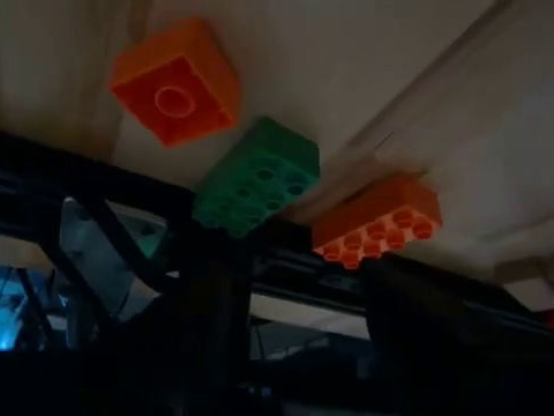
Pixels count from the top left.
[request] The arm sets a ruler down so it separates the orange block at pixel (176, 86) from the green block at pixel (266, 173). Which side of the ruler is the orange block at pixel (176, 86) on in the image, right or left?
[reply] Left.
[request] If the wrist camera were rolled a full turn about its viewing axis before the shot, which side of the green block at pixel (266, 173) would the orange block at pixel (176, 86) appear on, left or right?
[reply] Left.
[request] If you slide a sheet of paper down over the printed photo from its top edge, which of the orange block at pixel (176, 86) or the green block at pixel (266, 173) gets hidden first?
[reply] The orange block.
